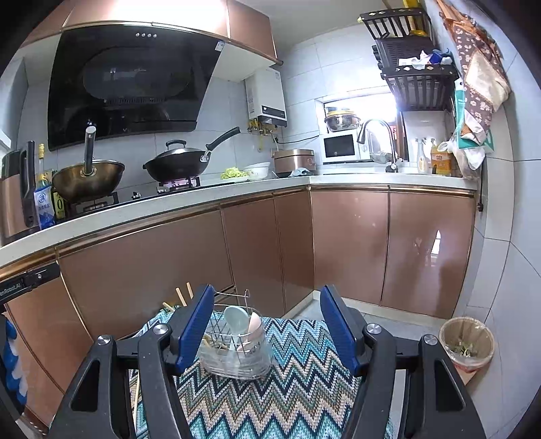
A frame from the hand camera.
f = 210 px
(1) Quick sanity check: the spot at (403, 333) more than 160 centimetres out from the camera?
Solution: nope
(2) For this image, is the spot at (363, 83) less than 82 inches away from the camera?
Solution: yep
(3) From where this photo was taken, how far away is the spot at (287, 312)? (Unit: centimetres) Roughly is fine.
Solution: 111 centimetres
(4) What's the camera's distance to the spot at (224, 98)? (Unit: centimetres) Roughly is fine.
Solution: 127 centimetres
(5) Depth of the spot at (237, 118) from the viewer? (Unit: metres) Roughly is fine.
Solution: 1.38 metres
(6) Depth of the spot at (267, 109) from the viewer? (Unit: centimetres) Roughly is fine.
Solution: 140 centimetres
